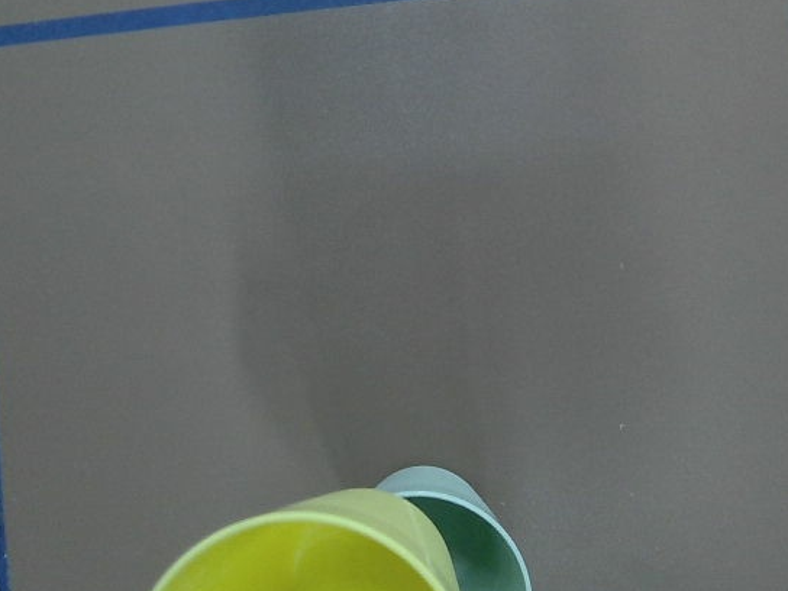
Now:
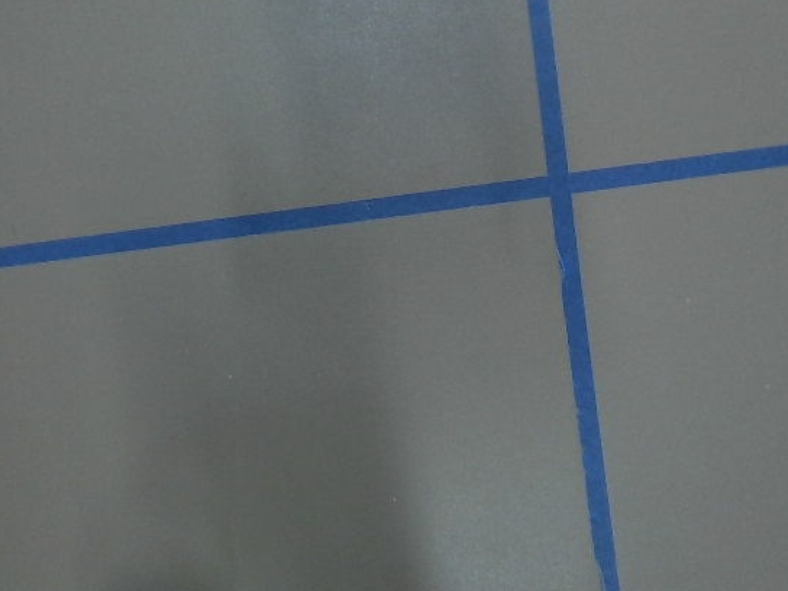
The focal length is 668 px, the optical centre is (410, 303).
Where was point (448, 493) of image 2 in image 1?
[675, 263]
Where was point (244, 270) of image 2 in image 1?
[467, 28]
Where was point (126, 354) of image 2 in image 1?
[341, 112]
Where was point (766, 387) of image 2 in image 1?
out of view
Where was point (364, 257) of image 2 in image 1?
[593, 16]
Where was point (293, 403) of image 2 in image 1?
[514, 167]
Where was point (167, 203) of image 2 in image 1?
out of view
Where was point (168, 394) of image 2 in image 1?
[384, 155]
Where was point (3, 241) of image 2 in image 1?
out of view
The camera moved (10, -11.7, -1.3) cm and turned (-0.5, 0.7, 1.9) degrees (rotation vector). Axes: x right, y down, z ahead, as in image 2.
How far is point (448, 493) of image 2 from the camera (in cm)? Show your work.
Same point in image 1: (675, 263)
Lens distortion: small
Without the rotation = (675, 263) rotated by (0.5, -0.7, -1.9) degrees = (664, 249)
Disparity in y = 249 − 493 = -244 px
Pixels from centre = 249 − 303 = -54 px
Depth = (focal length × move down − pixels from centre × move ahead) / disparity = (668 × (-11.7) − (-54) × (-1.3)) / (-244) = (-7815.6 − 70.2) / (-244) = -7885.8 / (-244) = 32.3 cm
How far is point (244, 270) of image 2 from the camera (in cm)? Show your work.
Same point in image 1: (467, 28)
Lens distortion: small
Without the rotation = (467, 28) rotated by (0.5, -0.7, -1.9) degrees = (450, 20)
Disparity in y = 20 − 270 = -250 px
Pixels from centre = 20 − 303 = -283 px
Depth = (focal length × move down − pixels from centre × move ahead) / disparity = (668 × (-11.7) − (-283) × (-1.3)) / (-250) = (-7815.6 − 367.9) / (-250) = -8183.5 / (-250) = 32.7 cm
